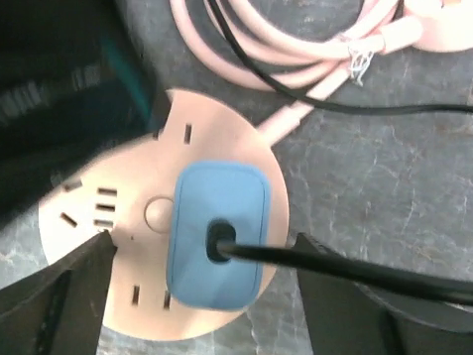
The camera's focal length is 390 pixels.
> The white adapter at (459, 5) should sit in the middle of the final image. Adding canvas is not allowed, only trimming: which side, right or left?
left
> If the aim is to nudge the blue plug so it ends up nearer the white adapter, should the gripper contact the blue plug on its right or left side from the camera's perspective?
left
